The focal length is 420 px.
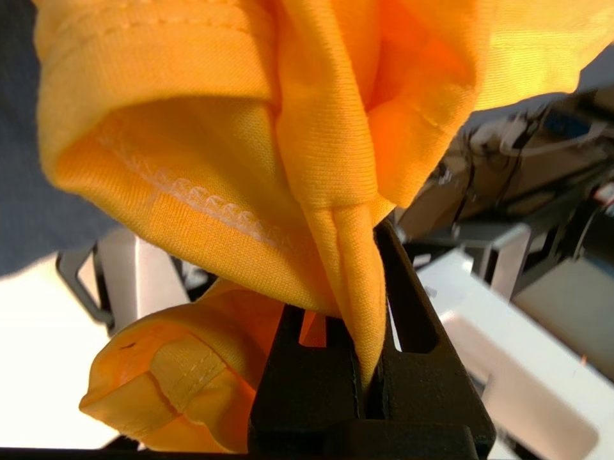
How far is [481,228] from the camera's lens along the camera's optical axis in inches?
17.45

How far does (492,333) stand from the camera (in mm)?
352

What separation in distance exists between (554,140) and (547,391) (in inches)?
43.86

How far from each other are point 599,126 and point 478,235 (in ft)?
3.258

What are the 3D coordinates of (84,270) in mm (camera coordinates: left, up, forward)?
(302, -55, 564)

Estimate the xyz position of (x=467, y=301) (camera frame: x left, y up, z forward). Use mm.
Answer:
(-147, -66, 381)

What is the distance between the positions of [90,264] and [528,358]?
0.529m

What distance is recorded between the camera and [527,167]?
125.6cm

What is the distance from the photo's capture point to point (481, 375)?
0.364m

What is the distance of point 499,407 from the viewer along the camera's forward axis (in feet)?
1.181

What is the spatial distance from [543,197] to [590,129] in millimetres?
899

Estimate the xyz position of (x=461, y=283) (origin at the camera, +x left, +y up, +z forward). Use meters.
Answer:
(-0.148, -0.051, 0.396)

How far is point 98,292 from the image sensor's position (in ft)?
1.927

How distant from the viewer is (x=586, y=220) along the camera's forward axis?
49.0 centimetres

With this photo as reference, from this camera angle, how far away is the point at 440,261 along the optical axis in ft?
1.377

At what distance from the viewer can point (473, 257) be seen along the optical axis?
0.430m
